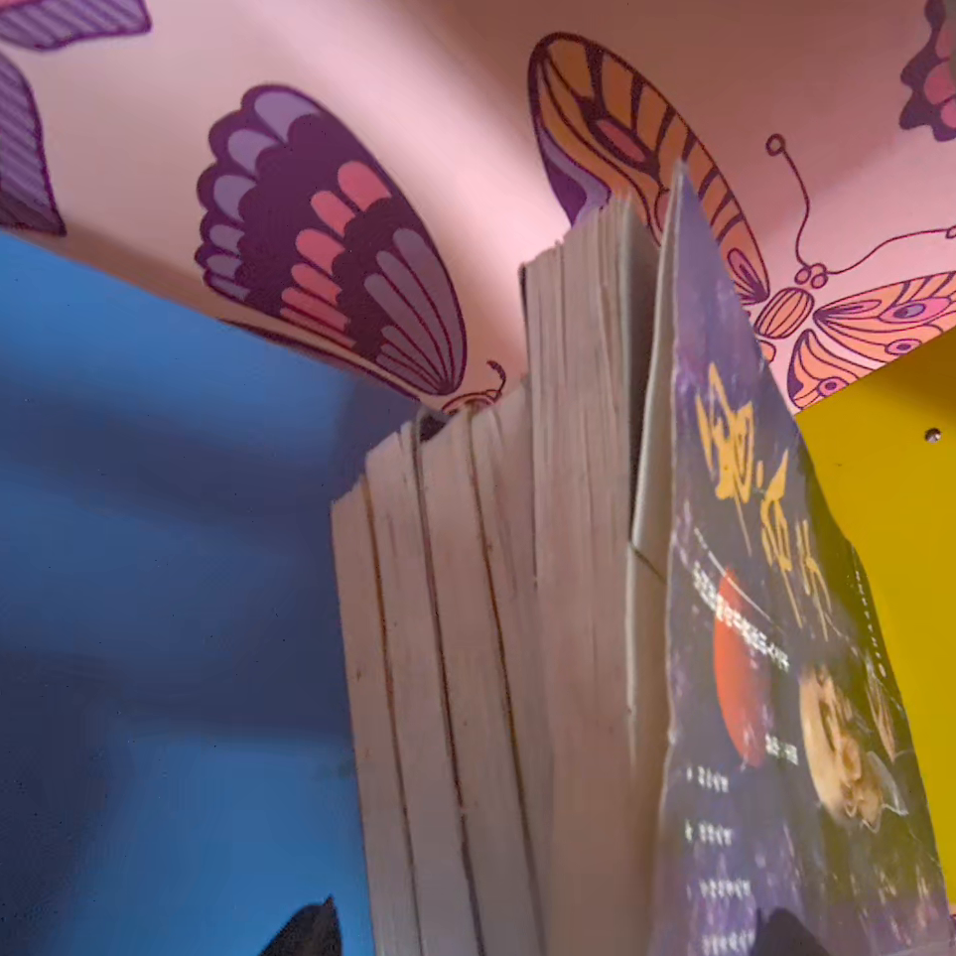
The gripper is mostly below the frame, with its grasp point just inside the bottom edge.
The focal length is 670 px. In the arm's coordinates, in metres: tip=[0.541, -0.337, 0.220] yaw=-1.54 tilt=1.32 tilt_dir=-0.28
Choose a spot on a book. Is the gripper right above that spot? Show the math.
Book: at (637, 767)
Where the gripper would land: (538, 953)
Gap right in the picture ≈ -0.007 m (as if seen from straight overhead; perspective puts the point's pixel right of the landing spot)
Gap up in the picture ≈ 0.016 m
Picture right, in the arm's axes = (cos(yaw), sin(yaw)) = (cos(-1.54), sin(-1.54)) = (0.031, -1.000)
Picture up, in the arm's axes = (-sin(yaw), cos(yaw)) = (1.000, 0.031)
Move = gap right · picture right + gap up · picture up = -0.007 · (0.031, -1.000) + 0.016 · (1.000, 0.031) = (0.016, 0.007) m
New position = tip + move = (0.541, -0.337) + (0.016, 0.007) = (0.557, -0.330) m
Distance to move = √(0.016² + 0.007²) = 0.017 m
Lined up (within 0.02 m)? 0.017 < 0.02, so yes
